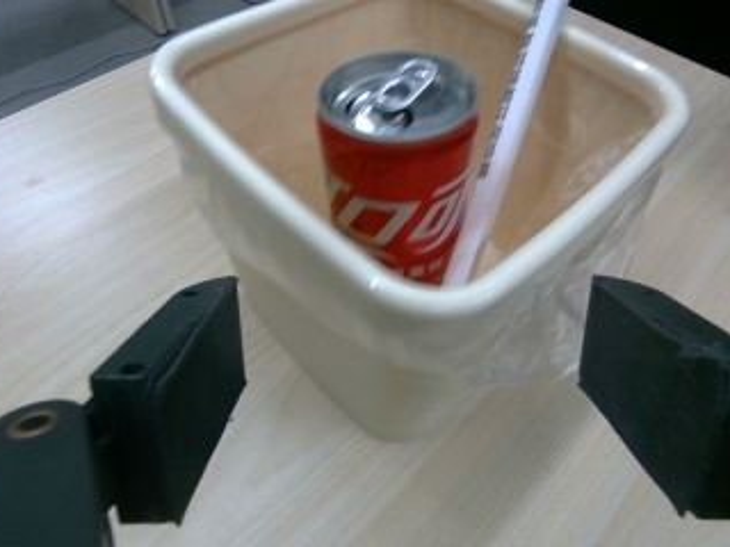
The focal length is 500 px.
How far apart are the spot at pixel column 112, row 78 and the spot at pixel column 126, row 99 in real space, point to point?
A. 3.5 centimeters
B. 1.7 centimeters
A. 3.5 centimeters
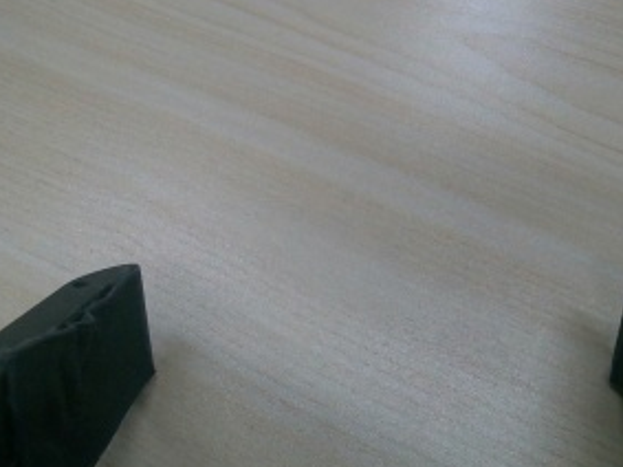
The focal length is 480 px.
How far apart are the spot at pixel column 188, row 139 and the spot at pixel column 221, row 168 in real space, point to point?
1.3 centimeters
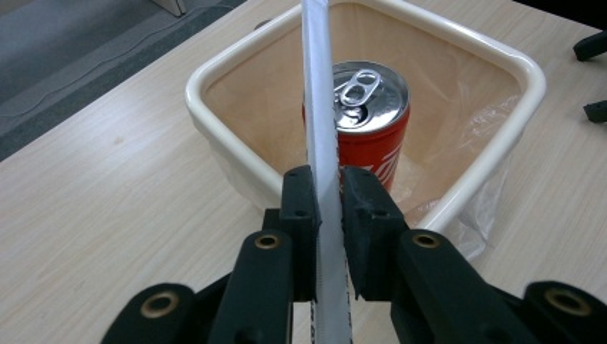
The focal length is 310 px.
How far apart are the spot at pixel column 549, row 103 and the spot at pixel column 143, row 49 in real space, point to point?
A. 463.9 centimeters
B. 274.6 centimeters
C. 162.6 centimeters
C. 162.6 centimeters
